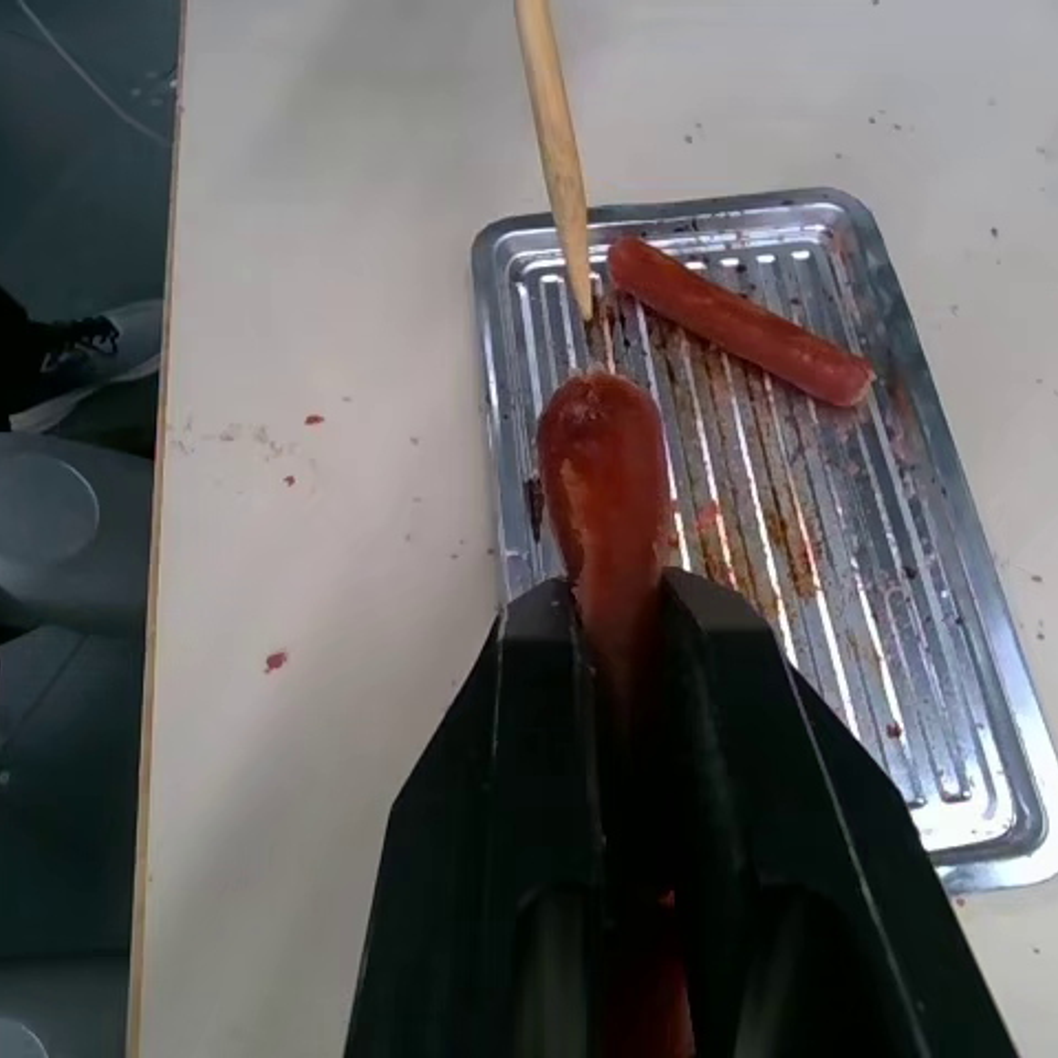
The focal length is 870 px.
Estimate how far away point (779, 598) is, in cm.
24.4
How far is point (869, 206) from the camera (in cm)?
30.3
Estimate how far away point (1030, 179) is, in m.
0.311
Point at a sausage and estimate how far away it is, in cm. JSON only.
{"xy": [765, 340], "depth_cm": 26.2}
